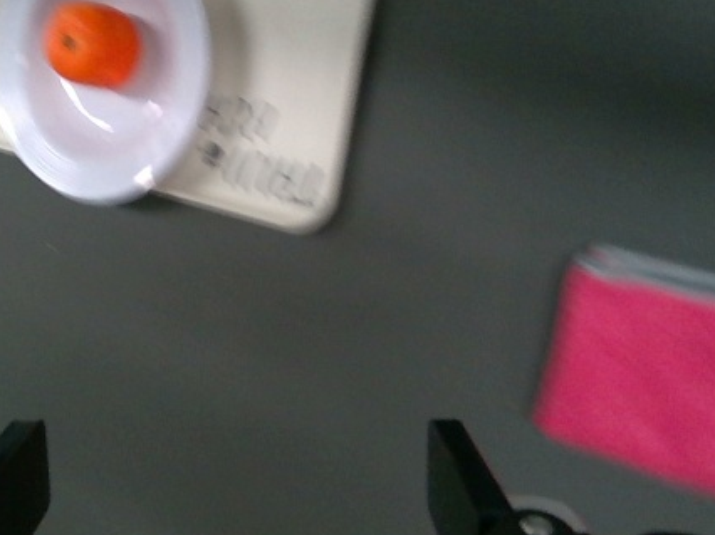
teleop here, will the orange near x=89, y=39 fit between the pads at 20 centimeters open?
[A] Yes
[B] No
A
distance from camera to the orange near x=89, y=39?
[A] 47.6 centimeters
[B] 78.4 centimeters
A
